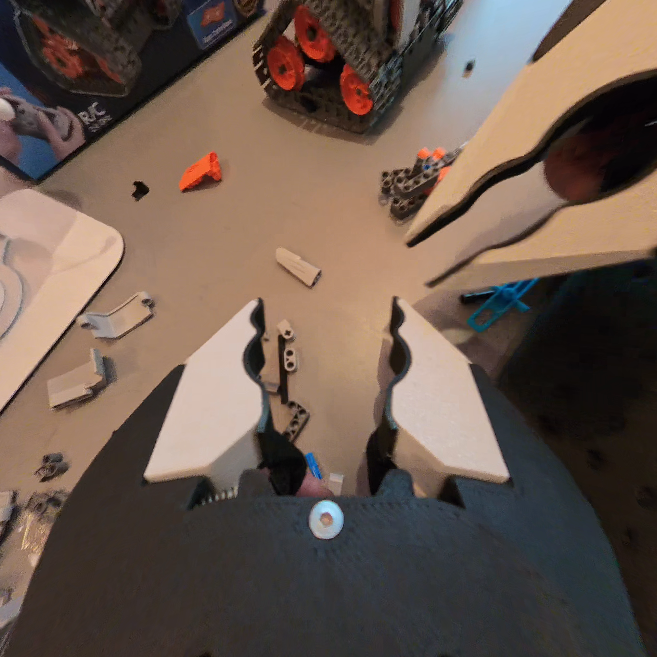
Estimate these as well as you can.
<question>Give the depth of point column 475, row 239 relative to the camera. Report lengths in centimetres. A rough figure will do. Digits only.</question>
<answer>20</answer>
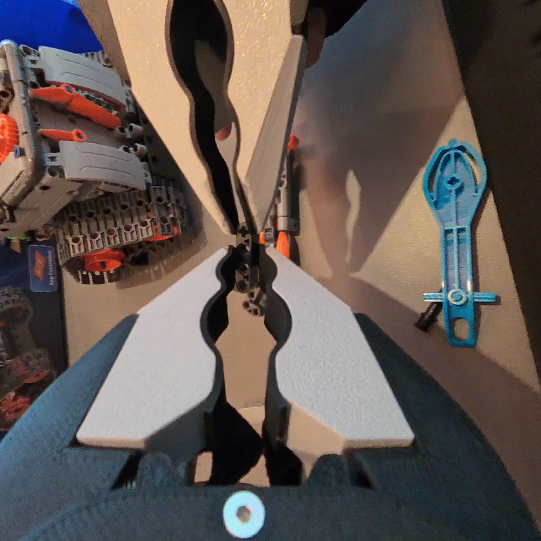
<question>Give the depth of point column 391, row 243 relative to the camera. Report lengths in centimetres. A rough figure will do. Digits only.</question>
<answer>19</answer>
